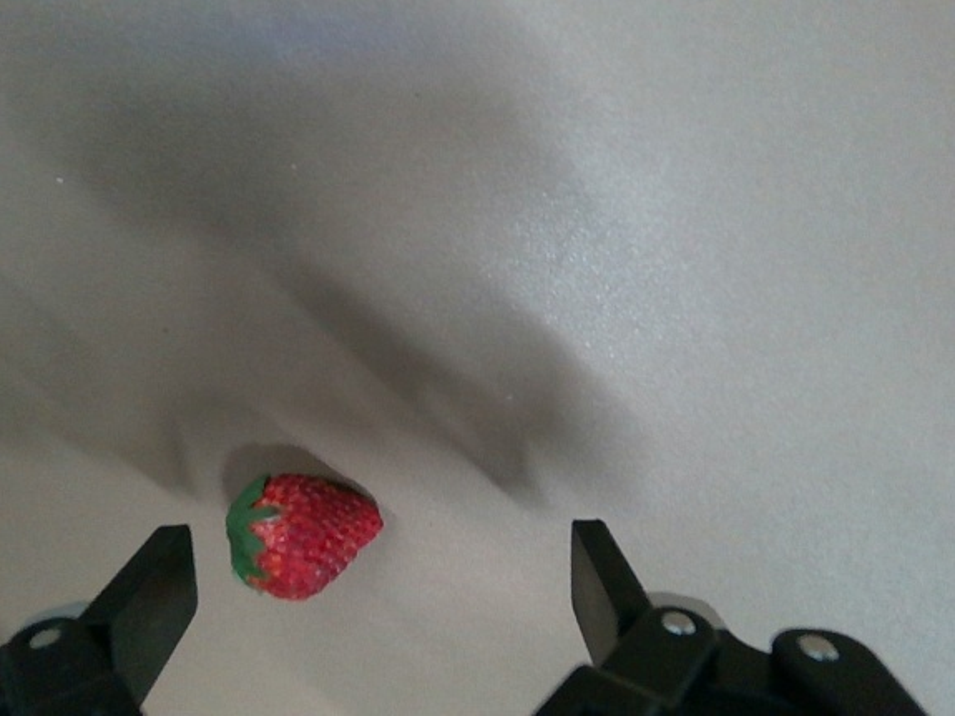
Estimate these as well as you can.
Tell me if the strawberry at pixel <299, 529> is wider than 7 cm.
No.
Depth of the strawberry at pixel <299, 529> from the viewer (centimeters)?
Around 15.5 cm.
